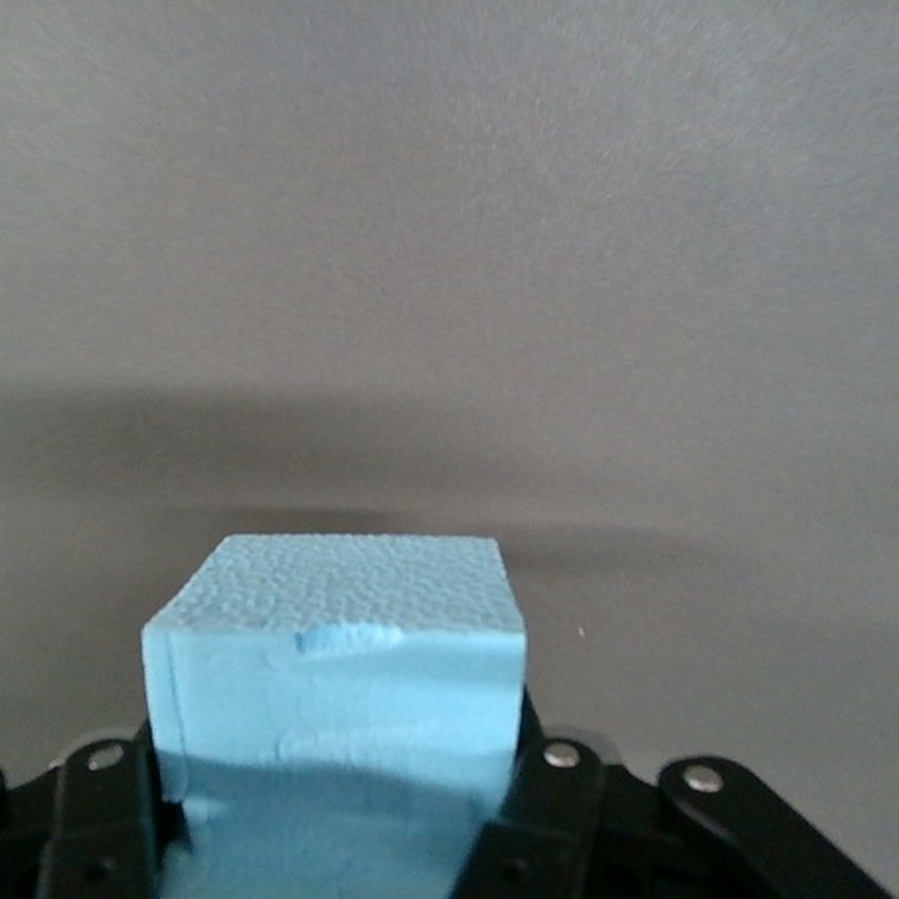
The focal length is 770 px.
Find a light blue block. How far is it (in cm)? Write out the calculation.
Position in the image: (334, 676)
Opposite edges: (151, 717), (518, 717)
Size in the image = 518 − 151 = 367 px
True size ≈ 5.5 cm
Distance from the camera = focal length × true size / size in the image = 770 × 5.5 / 367 = 11.5 cm
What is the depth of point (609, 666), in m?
0.246
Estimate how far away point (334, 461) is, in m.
0.236
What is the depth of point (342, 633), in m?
0.113
